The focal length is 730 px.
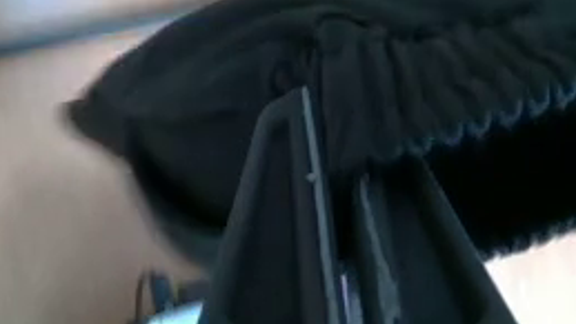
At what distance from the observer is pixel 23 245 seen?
111.3cm

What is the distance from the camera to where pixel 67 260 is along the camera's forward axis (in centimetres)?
113.2

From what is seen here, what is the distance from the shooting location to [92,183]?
3.795 feet

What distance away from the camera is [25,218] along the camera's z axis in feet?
3.669

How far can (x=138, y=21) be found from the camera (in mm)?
1201

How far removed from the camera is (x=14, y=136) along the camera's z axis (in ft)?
3.697
